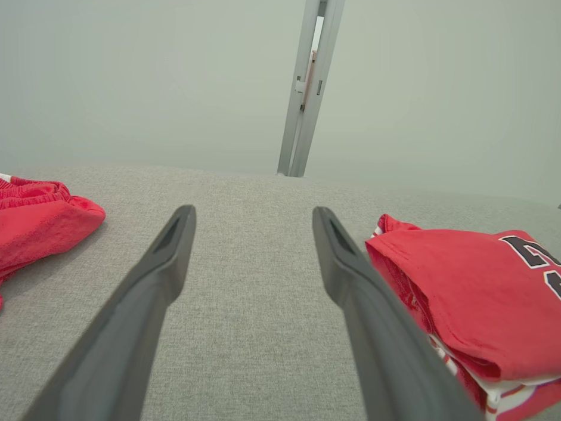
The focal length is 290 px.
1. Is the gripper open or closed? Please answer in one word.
Open
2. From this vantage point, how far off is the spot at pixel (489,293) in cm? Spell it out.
Twenty-eight centimetres.
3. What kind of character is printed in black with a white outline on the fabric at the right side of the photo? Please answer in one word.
Number
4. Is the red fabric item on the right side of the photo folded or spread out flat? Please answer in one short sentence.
The red fabric item on the right is folded.
